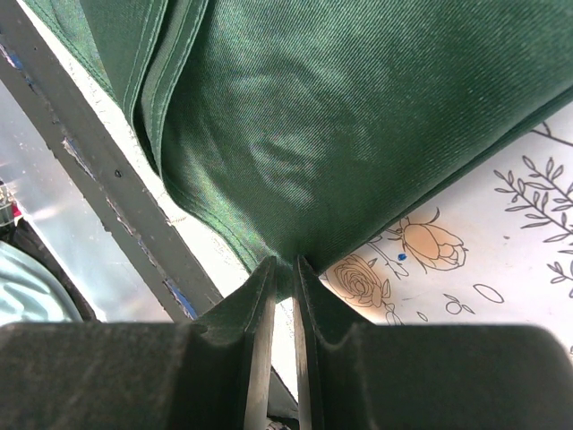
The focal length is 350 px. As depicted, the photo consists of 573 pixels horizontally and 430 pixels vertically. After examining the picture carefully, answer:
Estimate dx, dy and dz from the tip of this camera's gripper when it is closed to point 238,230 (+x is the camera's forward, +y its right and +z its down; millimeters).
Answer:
(14, -21, -14)

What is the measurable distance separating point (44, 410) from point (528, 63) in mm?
90

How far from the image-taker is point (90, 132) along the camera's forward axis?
23.2 centimetres

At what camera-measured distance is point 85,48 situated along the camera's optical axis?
173mm

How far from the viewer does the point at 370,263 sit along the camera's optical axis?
5.01 inches

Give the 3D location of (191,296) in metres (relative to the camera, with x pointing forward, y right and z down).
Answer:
(0.268, -0.073, 0.060)

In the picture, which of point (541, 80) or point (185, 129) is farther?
point (185, 129)

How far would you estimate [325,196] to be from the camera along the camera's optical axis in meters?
0.121

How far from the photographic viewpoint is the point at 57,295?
844mm

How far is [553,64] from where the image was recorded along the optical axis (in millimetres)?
65

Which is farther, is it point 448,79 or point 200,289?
point 200,289

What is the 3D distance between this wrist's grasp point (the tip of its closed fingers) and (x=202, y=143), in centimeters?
6.2

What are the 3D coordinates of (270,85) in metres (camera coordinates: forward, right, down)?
(0.114, -0.005, -0.043)

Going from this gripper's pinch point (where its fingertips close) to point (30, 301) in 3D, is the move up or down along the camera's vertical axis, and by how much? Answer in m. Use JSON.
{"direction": "down", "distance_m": 0.173}

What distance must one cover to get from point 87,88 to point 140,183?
6.1 cm

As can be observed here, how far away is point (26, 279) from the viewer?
2.687ft

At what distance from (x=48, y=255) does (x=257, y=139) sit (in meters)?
0.906

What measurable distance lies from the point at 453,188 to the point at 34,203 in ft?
1.887

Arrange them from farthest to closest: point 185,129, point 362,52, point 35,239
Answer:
1. point 35,239
2. point 185,129
3. point 362,52

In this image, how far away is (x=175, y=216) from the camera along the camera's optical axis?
21.2 cm

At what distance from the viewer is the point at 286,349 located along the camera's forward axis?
20.8 cm

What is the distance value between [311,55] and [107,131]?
16.4 cm

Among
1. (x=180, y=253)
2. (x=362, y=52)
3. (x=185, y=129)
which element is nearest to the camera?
(x=362, y=52)

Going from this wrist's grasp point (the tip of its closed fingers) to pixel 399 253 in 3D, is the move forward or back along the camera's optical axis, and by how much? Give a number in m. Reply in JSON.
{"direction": "back", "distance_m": 0.033}

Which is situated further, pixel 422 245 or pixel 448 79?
pixel 422 245

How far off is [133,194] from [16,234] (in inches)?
32.01

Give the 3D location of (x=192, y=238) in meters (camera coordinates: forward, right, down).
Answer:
(0.214, -0.058, 0.012)
